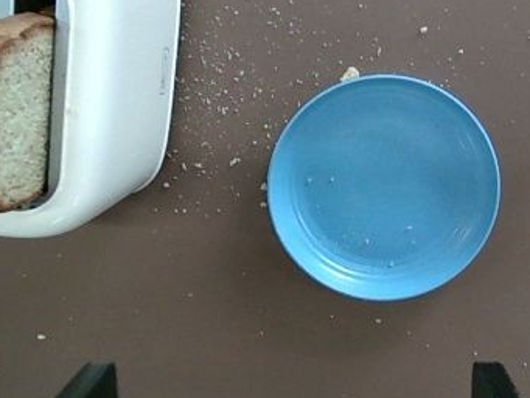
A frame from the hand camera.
end effector aim correction toward the blue plate near (x=383, y=176)	right by 5.2 centimeters, up by 0.5 centimeters
end effector aim correction toward the bread slice near (x=3, y=62)	left by 16.0 centimeters, up by 9.3 centimeters
forward distance from the fingertips along the tool axis to the bread slice near (x=3, y=62)	15.2 centimeters
